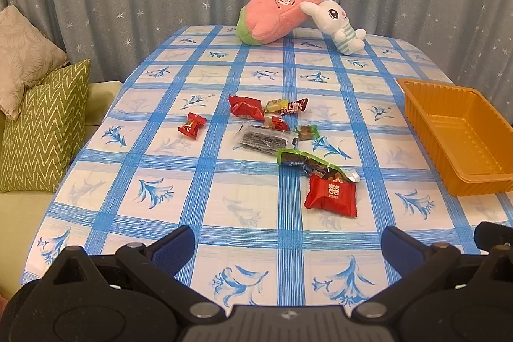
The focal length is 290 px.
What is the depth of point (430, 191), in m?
0.368
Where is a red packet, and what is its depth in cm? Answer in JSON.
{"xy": [243, 107], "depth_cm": 44.3}
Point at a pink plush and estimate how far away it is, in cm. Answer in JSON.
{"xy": [267, 18], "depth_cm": 62.8}
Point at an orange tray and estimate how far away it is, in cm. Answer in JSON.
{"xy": [477, 154], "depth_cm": 44.0}
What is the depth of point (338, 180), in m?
0.351
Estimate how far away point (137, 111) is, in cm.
46.1
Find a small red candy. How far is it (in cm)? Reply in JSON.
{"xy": [333, 195], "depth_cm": 32.5}
